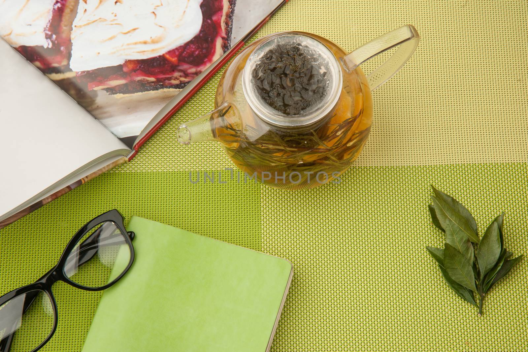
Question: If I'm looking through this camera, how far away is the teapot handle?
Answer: Approx. 34.3 cm

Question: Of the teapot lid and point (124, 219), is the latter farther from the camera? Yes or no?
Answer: Yes

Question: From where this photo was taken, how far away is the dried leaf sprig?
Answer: Approx. 44.0 cm

